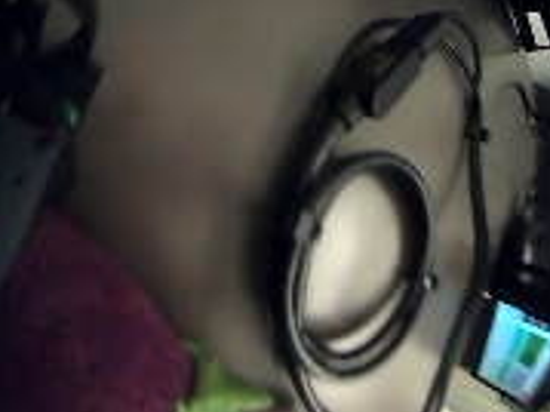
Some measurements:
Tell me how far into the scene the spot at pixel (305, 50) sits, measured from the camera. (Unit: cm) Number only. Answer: 8.1
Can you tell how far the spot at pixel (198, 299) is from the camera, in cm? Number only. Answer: 7.6
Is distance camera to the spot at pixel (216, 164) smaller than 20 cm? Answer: yes
